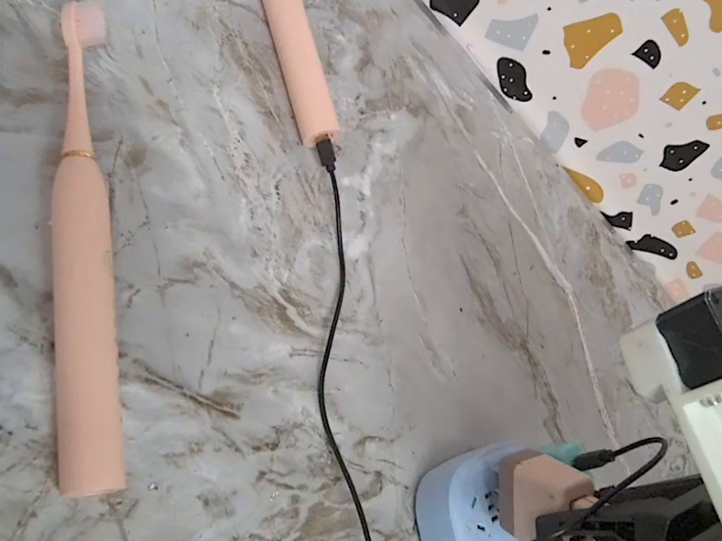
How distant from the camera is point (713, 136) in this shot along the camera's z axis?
63.7 centimetres

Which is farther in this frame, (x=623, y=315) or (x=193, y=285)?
(x=623, y=315)

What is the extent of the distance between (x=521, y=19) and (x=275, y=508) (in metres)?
0.451

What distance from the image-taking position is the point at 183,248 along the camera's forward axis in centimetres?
33.7

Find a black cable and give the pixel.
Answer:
(338, 296)

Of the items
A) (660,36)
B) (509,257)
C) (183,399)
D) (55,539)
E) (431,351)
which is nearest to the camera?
(55,539)

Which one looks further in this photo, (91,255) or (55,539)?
(91,255)

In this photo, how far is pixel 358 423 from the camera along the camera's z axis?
37.9cm

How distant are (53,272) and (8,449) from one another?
0.068 meters

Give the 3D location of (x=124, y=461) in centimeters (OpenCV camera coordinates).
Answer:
(-10.1, 7.7, 28.5)

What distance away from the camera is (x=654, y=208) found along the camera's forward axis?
70.9cm

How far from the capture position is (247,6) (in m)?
0.420

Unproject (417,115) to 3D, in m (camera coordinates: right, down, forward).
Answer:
(0.042, -0.107, 0.511)

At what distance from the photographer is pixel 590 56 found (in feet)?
1.996

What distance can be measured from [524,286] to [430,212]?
0.367 feet

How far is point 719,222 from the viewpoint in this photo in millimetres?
705

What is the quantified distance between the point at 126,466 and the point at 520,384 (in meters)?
0.305

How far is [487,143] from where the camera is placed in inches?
22.42
